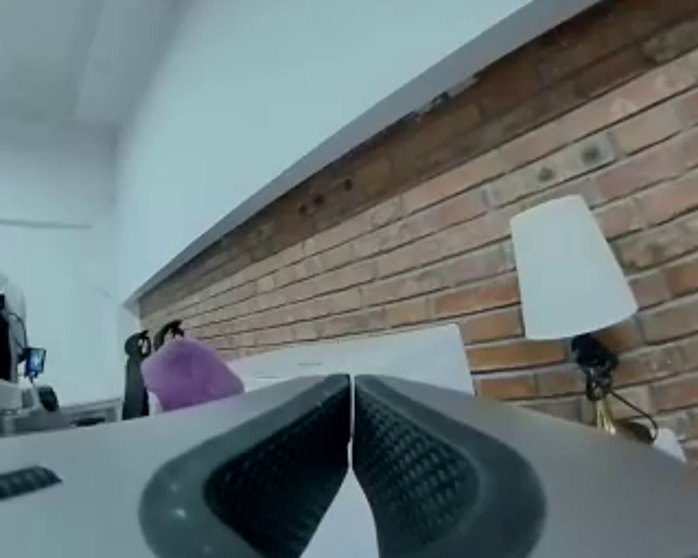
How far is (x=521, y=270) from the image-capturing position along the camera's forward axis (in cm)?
43.3

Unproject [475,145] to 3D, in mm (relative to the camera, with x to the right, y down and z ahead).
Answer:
(251, -254, 585)

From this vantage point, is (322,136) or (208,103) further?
(208,103)

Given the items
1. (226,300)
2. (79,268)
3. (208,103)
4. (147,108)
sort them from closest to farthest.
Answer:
(208,103) < (226,300) < (147,108) < (79,268)

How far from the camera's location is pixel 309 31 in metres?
0.69

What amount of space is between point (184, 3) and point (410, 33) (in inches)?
72.61

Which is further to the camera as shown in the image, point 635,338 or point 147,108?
point 147,108

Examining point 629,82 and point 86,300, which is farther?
point 86,300

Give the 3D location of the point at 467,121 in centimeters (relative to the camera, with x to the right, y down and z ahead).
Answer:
(24.0, -30.9, 59.0)

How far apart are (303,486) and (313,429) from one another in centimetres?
1.6

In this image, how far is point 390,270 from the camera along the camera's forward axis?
2.476 feet

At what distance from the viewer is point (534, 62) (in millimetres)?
476

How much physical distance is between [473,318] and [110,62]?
284.5 centimetres

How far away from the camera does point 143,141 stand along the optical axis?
6.041 feet

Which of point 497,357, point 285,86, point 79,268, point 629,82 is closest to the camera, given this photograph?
point 629,82

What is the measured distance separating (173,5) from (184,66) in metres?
0.74

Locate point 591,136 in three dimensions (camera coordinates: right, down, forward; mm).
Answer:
(405, -219, 440)

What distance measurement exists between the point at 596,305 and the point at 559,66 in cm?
42.4

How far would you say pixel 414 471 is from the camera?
0.256 ft

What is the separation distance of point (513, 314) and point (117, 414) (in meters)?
2.66

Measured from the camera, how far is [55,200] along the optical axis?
2.24 m

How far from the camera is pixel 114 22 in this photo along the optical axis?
1485 millimetres

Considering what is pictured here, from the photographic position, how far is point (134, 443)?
6.3 cm
